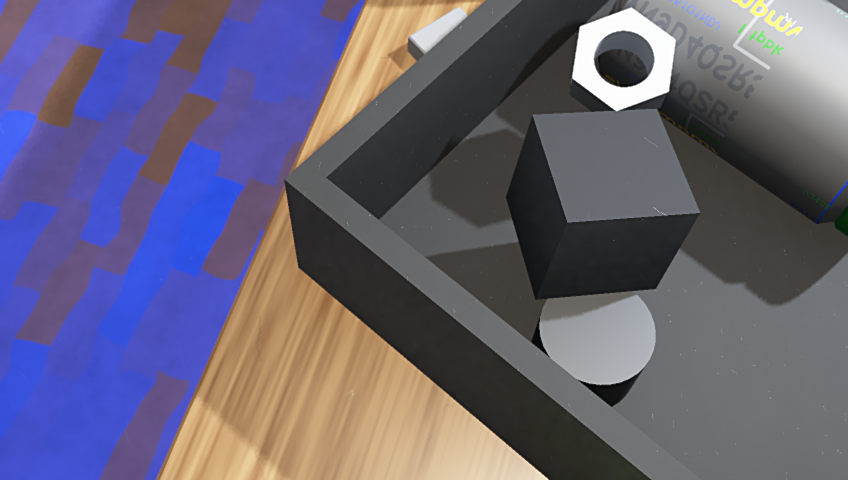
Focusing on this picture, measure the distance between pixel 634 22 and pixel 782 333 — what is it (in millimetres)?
148

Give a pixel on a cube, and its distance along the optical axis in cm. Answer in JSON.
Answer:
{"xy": [598, 202], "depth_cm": 36.8}

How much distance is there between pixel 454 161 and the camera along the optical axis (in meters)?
0.476

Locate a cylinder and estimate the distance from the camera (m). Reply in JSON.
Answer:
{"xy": [598, 340], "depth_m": 0.400}

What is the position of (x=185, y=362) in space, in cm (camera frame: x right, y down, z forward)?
(-24.8, 12.8, 107.0)

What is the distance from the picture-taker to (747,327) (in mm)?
443

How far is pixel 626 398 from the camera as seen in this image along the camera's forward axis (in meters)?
0.426

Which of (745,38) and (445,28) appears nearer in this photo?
(745,38)

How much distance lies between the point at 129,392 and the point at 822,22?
0.822 m

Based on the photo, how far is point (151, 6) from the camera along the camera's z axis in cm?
128.7

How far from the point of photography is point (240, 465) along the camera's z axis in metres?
0.410

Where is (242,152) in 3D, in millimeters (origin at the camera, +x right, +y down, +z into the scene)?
(-210, -101, 1192)

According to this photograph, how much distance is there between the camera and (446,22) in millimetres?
502

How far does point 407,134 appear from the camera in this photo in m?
0.423

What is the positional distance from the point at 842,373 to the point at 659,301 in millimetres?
81

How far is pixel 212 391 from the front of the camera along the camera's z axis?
1.389ft

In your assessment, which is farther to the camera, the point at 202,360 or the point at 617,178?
the point at 202,360

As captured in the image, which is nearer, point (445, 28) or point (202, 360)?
point (445, 28)

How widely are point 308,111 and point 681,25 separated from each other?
32.72 inches
